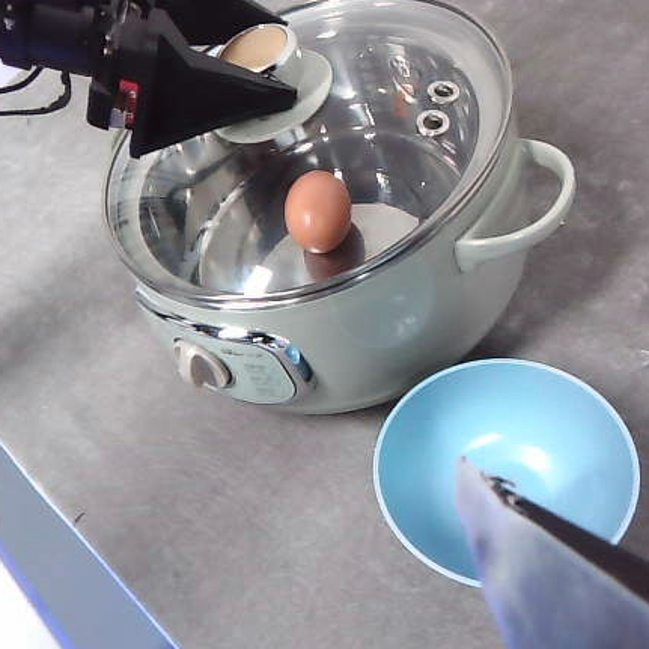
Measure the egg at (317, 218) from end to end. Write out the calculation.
Physical size: about 5.1 cm
Opposite edges: (317, 170), (317, 252)
Size in the image = 252 - 170 = 82 px
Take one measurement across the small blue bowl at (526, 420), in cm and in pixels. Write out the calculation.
Physical size: about 12.0 cm
Opposite edges: (379, 503), (623, 426)
Size in the image = sqrt((623 - 379)^2 + (503 - 426)^2) = 256 px
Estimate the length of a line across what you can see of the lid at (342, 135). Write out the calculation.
Physical size: about 22.9 cm
Opposite edges: (147, 284), (483, 28)
Size in the image = sqrt((483 - 147)^2 + (284 - 28)^2) = 422 px
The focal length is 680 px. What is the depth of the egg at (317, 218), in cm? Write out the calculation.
Distance from the camera = focal length * physical size / size in the image = 680 * 5.1 / 82 = 42.3 cm
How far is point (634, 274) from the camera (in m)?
0.421
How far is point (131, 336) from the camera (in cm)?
55.1
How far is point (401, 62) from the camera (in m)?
0.409
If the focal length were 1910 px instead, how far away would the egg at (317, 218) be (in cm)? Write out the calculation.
Distance from the camera = focal length * physical size / size in the image = 1910 * 5.1 / 82 = 118.8 cm
